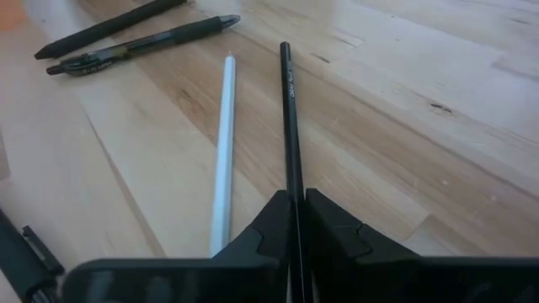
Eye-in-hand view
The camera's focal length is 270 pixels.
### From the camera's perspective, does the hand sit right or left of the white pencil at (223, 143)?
right

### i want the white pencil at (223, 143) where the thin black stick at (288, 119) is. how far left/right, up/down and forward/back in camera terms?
right: 3.2 centimeters, up: 1.3 centimeters and forward: 0.7 centimeters

